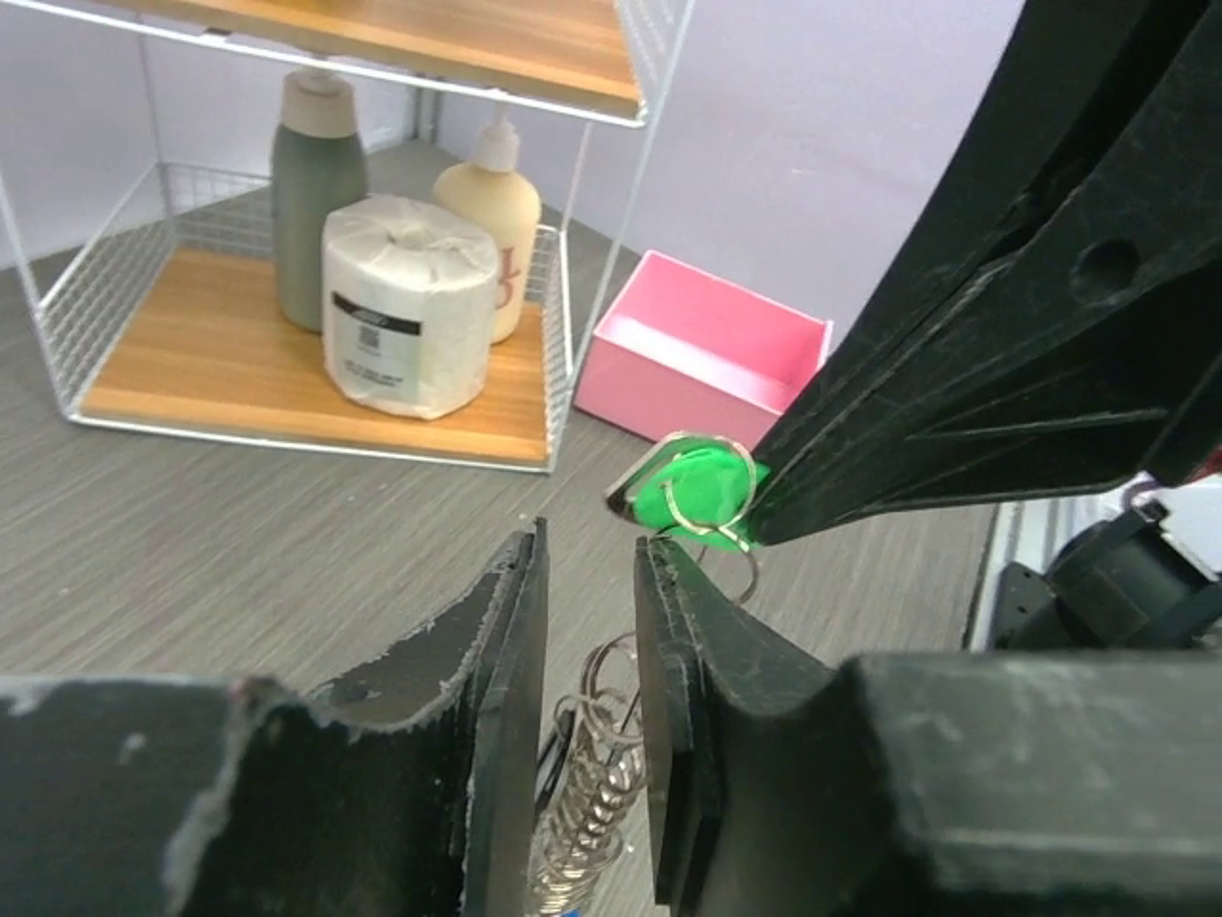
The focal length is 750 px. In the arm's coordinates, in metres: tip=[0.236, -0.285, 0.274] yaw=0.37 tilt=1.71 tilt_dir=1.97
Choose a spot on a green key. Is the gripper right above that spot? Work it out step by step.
Green key: pixel (703, 488)
Where the gripper would land: (595, 554)
Offset right in the picture: about 0.017 m
Offset up in the picture: about 0.004 m
Picture right, in the arm's axes = (cos(yaw), sin(yaw)) = (cos(0.37), sin(0.37)) = (0.932, 0.362)
Picture up, in the arm's axes = (-sin(yaw), cos(yaw)) = (-0.362, 0.932)
Move = offset right * picture right + offset up * picture up = 0.017 * (0.932, 0.362) + 0.004 * (-0.362, 0.932) = (0.014, 0.010) m
Target = tip + move = (0.236, -0.285) + (0.014, 0.010) = (0.250, -0.275) m
Distance to move = sqrt(0.014^2 + 0.010^2) = 0.017 m
Lined up (within 0.02 m)? 0.017 < 0.02, so yes
